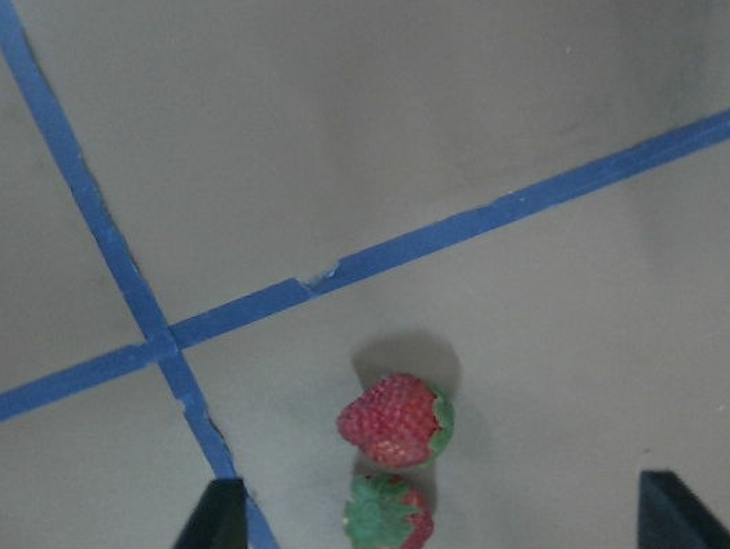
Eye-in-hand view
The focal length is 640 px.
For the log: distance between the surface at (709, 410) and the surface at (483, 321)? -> 3.7 inches.
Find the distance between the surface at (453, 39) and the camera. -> 8.1 inches.
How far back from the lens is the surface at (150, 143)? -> 8.5 inches.
